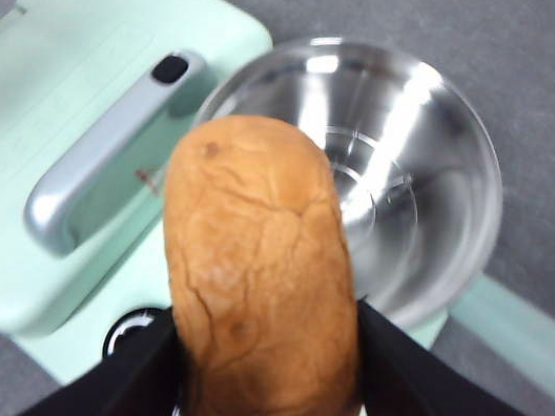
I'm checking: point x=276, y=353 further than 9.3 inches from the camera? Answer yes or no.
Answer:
no
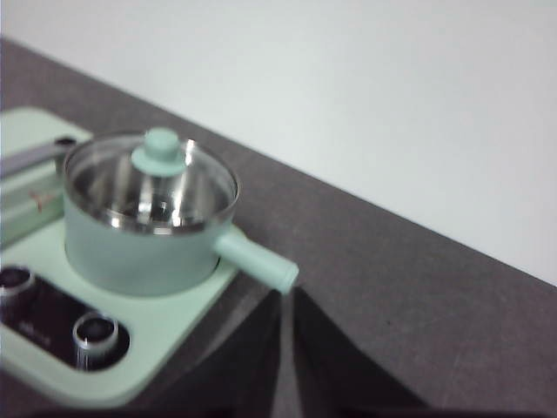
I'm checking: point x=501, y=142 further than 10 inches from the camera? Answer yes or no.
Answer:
yes
